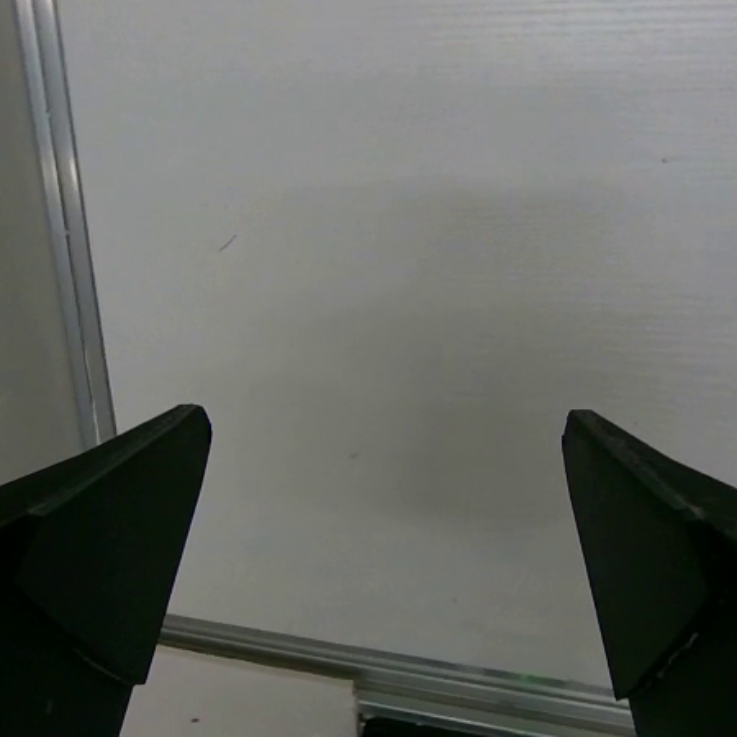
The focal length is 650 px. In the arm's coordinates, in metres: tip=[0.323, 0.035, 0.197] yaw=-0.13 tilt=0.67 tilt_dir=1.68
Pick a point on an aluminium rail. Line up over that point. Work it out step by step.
Aluminium rail: pixel (72, 280)
Spot straight below the gripper: (466, 299)
Error right in the image ≈ -0.237 m
Error up in the image ≈ 0.002 m
Image right, in the arm's axes = (cos(yaw), sin(yaw)) = (cos(-0.13), sin(-0.13)) = (0.992, -0.130)
Image up, in the arm's axes = (-sin(yaw), cos(yaw)) = (0.130, 0.992)
Move = error right × image right + error up × image up = -0.237 × (0.992, -0.130) + 0.002 × (0.130, 0.992) = (-0.235, 0.033) m
Goal = tip + move = (0.323, 0.035) + (-0.235, 0.033) = (0.088, 0.068) m
Distance to move = √((-0.235)² + 0.033²) = 0.237 m
Lined up before the move (within 0.02 m)? 0.237 ≥ 0.02, so no
